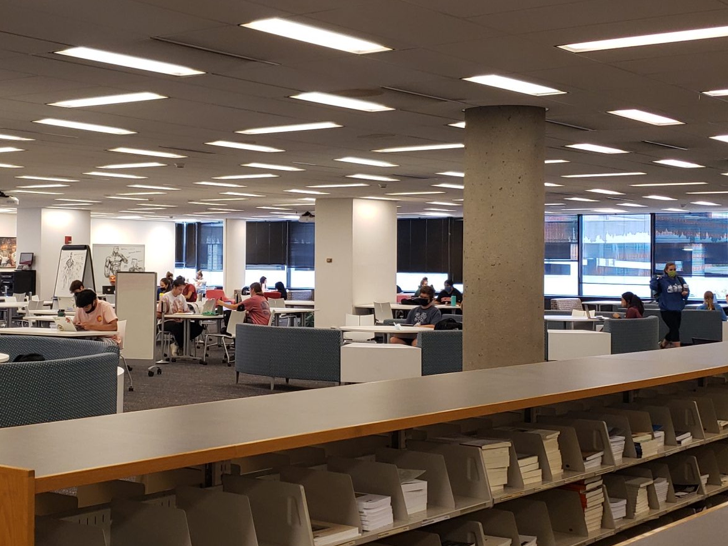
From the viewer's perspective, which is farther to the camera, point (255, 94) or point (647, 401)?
point (255, 94)

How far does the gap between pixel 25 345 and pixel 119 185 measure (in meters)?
8.64

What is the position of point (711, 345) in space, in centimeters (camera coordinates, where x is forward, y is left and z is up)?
(709, -215, -45)

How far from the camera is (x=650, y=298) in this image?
2530cm

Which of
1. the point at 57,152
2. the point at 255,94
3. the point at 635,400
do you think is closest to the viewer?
the point at 635,400

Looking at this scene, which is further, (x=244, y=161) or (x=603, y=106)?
(x=244, y=161)

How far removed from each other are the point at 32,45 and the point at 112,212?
2117 centimetres

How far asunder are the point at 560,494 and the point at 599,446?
0.96ft

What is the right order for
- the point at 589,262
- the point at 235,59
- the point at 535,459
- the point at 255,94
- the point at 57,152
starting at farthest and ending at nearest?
1. the point at 589,262
2. the point at 57,152
3. the point at 255,94
4. the point at 235,59
5. the point at 535,459

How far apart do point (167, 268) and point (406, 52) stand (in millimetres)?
25928

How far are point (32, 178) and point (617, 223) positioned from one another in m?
15.5

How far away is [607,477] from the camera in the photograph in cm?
505

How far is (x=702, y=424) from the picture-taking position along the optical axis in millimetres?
5852

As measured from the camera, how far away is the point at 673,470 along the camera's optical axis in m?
5.58

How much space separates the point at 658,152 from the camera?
13.2 m

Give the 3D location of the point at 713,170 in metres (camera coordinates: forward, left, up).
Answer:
(15.53, -4.75, 1.42)

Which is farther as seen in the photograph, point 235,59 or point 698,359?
point 235,59

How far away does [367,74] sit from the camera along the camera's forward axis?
25.6 ft

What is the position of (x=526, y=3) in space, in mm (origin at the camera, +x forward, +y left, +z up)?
(5794, -839, 1412)

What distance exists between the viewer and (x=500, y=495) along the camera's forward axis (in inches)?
157

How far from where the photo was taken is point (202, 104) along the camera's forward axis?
9.11 meters

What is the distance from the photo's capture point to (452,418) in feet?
11.9

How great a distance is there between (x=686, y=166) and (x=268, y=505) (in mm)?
12811
